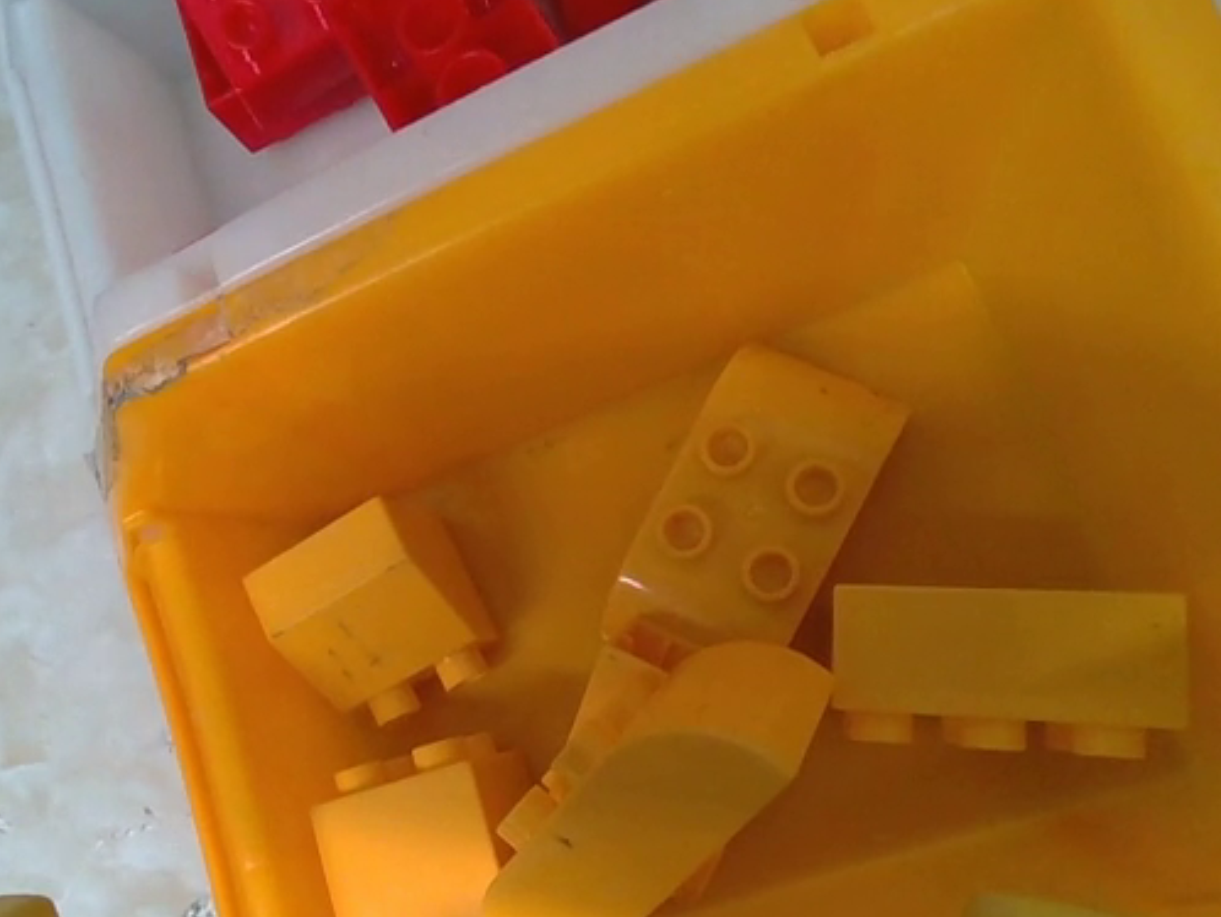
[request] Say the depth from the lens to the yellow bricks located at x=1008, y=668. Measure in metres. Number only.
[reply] 0.140
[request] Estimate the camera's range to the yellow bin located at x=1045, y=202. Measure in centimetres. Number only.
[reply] 13.3
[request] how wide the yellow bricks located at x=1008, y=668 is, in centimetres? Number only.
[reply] 2.2
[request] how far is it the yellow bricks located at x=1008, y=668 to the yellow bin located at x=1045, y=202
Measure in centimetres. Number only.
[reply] 6.6
